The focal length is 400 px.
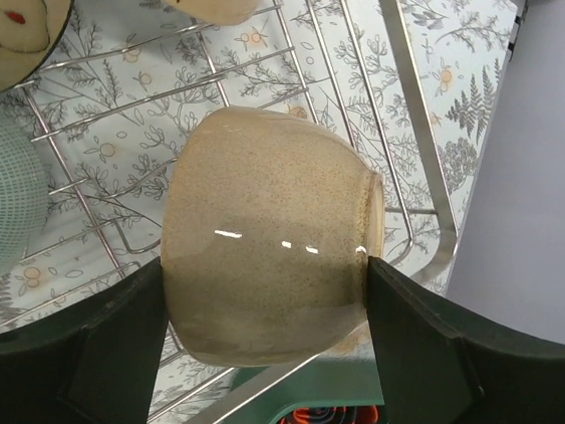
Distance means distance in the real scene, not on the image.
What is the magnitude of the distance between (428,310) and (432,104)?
1.067 feet

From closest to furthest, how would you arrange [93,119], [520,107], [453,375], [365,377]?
[453,375] → [93,119] → [365,377] → [520,107]

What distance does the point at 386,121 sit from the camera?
354 millimetres

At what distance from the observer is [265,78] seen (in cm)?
30.1

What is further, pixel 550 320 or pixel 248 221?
pixel 550 320

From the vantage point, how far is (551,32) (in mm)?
415

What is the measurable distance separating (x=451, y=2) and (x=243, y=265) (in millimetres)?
362

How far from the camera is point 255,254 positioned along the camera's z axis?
132 mm

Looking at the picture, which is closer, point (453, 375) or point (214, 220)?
point (453, 375)

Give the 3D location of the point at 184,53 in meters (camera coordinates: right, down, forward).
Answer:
(-0.069, -0.111, 0.274)

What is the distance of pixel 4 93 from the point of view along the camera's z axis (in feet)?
0.762

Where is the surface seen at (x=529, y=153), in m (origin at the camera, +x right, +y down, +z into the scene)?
(0.251, -0.060, 0.404)

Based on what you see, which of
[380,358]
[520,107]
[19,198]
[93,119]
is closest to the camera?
[380,358]

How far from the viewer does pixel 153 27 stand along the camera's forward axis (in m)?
0.264

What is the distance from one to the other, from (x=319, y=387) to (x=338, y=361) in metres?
0.080

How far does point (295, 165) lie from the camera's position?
13.9 centimetres

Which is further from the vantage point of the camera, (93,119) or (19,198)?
(93,119)

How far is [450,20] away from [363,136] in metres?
0.145

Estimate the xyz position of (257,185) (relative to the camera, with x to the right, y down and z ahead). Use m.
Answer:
(-0.009, -0.009, 0.136)

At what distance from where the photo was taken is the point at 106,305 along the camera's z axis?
94mm

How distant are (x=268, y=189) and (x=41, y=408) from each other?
90 mm

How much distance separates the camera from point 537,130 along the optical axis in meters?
0.402

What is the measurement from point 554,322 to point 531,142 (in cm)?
17.8
